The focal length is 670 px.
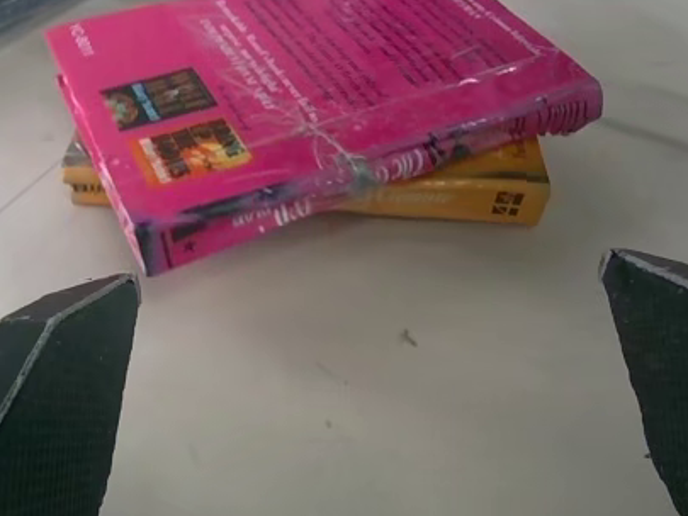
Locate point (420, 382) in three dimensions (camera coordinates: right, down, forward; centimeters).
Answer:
(2.8, 4.6, 24.7)

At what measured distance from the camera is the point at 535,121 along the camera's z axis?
292mm

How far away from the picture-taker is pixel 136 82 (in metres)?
0.29

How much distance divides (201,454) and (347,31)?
209 mm

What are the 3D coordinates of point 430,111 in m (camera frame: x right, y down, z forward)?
(0.036, -0.062, 0.282)

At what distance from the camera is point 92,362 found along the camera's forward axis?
0.262 ft

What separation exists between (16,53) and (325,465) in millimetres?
318

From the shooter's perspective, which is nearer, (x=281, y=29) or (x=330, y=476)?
(x=330, y=476)

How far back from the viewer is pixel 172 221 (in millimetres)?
235

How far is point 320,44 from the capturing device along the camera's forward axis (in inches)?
12.40

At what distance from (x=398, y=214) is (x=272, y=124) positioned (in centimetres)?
6.8

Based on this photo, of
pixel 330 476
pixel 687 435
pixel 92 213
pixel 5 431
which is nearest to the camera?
pixel 5 431

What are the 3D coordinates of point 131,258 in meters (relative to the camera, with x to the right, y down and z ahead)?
(-0.091, 0.000, 0.282)

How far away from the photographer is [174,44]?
31.0 cm

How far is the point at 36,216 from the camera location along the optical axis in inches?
11.76

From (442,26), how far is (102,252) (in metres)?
0.19

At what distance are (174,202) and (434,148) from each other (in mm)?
105

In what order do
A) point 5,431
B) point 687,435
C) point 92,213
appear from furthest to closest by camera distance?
point 92,213 → point 687,435 → point 5,431

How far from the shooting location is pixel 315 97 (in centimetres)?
28.6

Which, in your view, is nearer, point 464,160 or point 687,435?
point 687,435

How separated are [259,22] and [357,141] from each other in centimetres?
10.3

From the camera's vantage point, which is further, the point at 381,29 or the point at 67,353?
the point at 381,29

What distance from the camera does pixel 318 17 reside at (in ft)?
1.09
